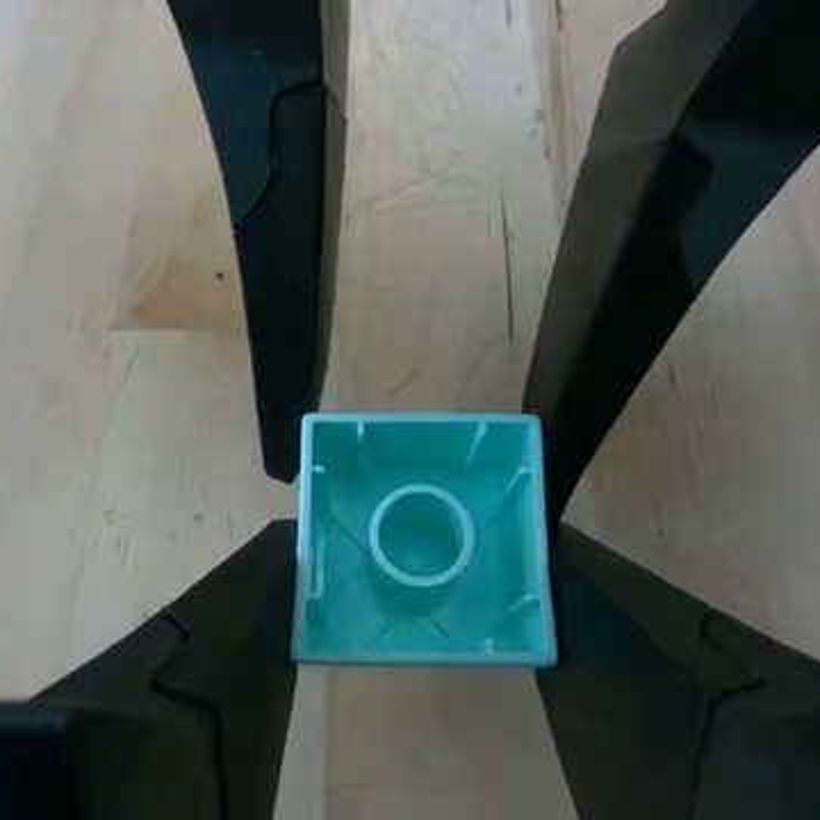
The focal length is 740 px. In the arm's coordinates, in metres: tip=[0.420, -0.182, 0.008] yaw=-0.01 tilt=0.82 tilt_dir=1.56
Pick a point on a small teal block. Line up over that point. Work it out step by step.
Small teal block: at (424, 543)
Where the gripper would land: (413, 546)
Error right in the image ≈ 0.000 m
Error up in the image ≈ -0.003 m
Image right, in the arm's axes = (cos(yaw), sin(yaw)) = (cos(-0.01), sin(-0.01)) = (1.000, -0.010)
Image up, in the arm's axes = (-sin(yaw), cos(yaw)) = (0.010, 1.000)
Move = error right × image right + error up × image up = 0.000 × (1.000, -0.010) + (-0.003) × (0.010, 1.000) = (0.000, -0.003) m
Goal = tip + move = (0.420, -0.182) + (0.000, -0.003) = (0.420, -0.185) m
Length of the move = √(0.000² + (-0.003)²) = 0.003 m
Lined up already (within 0.02 m)? 0.003 < 0.02, so yes
